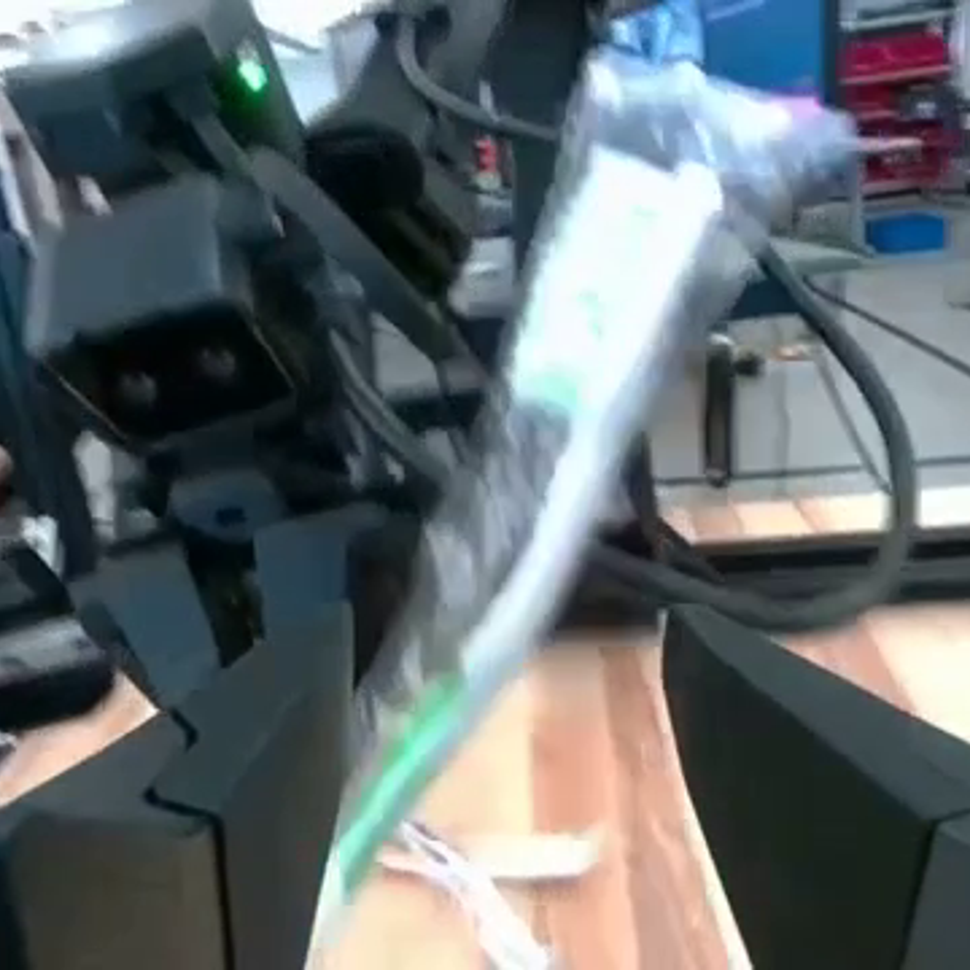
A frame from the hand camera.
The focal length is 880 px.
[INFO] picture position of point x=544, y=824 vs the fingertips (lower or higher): Lower.
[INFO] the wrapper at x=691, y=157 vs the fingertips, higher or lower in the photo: Higher.
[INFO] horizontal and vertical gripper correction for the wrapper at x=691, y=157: Right by 2.0 cm, up by 5.6 cm.
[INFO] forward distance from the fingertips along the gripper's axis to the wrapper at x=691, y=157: 1.4 cm.
